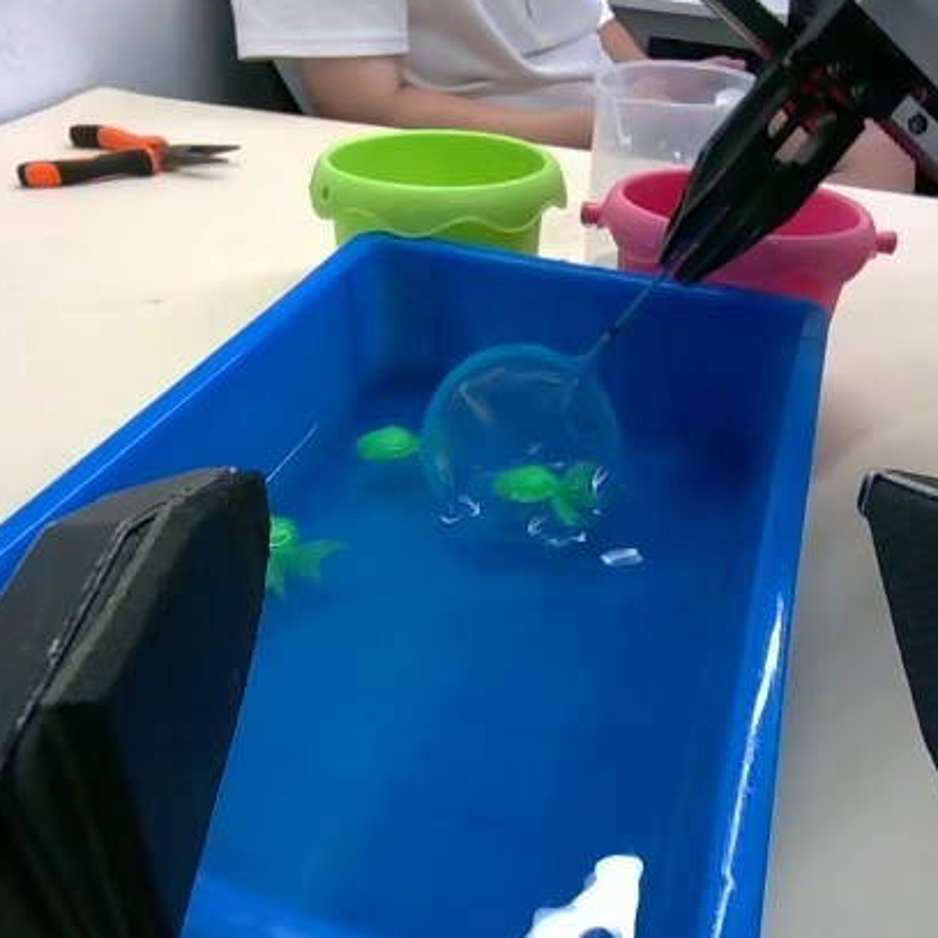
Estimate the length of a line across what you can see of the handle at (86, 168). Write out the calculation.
Real size: about 9.4 cm
Edge pixels: (20, 177), (159, 160)
Apparent size = sqrt((159 - 20)^2 + (177 - 160)^2) = 140 px
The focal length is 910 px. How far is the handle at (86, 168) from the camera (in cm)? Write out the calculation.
Depth = focal length * real size / apparent size = 910 * 9.4 / 140 = 61.1 cm
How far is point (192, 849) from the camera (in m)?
0.074
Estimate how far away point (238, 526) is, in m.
0.086
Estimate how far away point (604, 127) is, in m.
0.467
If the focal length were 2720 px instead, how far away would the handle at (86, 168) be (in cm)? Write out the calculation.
Depth = focal length * real size / apparent size = 2720 * 9.4 / 140 = 182.6 cm
